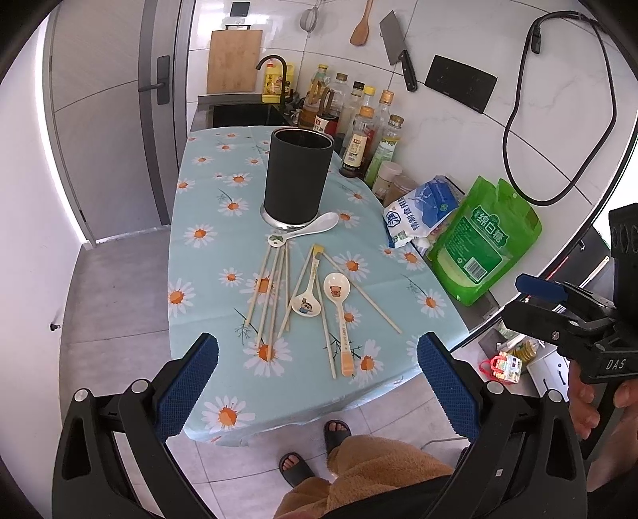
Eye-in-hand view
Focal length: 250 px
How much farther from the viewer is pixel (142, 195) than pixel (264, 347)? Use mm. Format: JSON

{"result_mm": 924}

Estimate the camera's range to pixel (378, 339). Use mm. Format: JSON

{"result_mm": 342}

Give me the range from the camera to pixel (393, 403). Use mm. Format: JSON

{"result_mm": 1124}

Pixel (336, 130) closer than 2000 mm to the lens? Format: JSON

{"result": true}

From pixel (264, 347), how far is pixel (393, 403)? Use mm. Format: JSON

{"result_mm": 1130}

